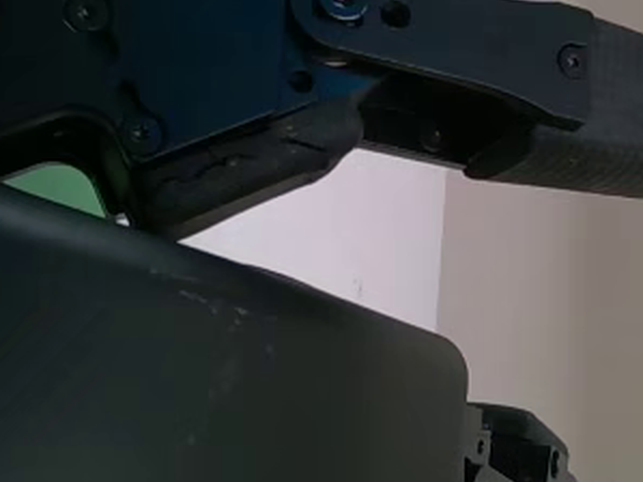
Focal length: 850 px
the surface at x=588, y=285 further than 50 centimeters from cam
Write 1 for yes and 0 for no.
1
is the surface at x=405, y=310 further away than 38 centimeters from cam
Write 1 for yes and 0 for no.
1
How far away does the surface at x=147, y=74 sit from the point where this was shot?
I'd estimate 7.9 centimeters.
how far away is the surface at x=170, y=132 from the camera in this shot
Maybe 7.9 centimeters.
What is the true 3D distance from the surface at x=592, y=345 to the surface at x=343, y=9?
Close to 58.0 centimeters.
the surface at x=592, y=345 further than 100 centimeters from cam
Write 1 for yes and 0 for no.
0
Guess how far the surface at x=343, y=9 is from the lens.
8.2 centimeters from the camera.
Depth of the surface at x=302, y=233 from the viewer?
The surface at x=302, y=233 sits about 42.7 centimeters away.
